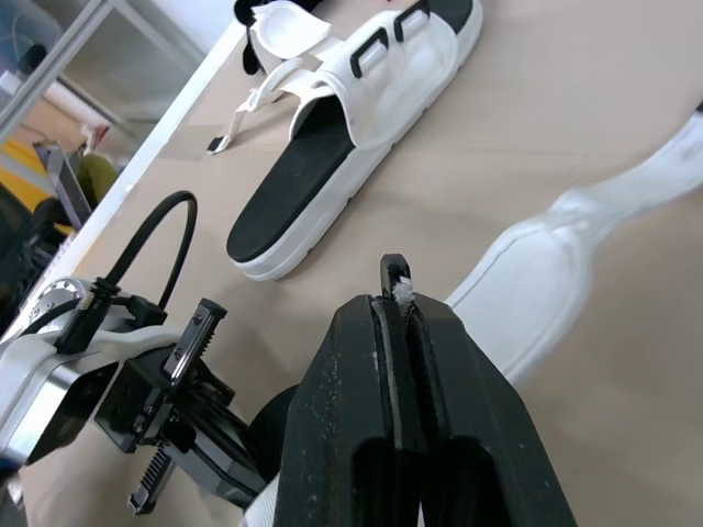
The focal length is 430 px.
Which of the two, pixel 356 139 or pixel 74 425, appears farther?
pixel 356 139

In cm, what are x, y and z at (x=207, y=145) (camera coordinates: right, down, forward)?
(-17.6, -15.0, 52.3)

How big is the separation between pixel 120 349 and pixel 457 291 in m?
0.170

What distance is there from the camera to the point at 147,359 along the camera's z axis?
8.88 inches

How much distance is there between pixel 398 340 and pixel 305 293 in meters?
0.212

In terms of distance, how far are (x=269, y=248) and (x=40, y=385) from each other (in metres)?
0.147

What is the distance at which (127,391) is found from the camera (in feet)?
0.698

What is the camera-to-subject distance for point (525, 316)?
0.133 meters

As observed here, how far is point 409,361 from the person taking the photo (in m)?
0.070

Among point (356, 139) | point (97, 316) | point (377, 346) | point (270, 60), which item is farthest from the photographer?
point (270, 60)

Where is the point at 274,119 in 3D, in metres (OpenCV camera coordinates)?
(-0.078, -0.151, 0.434)

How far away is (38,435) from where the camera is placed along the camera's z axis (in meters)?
0.163

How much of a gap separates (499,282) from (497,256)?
0.037ft

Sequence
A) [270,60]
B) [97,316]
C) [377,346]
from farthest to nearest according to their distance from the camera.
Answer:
[270,60] > [97,316] > [377,346]

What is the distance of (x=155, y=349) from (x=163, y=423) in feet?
0.135

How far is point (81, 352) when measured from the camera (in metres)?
0.187

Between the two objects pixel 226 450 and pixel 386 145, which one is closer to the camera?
pixel 226 450

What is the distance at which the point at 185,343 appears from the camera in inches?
8.77

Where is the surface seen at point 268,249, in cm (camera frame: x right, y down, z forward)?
(-5.4, -1.2, 28.2)

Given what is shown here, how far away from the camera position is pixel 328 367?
0.067 m

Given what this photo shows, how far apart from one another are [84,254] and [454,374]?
70.0 centimetres

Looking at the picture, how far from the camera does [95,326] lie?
0.609 ft
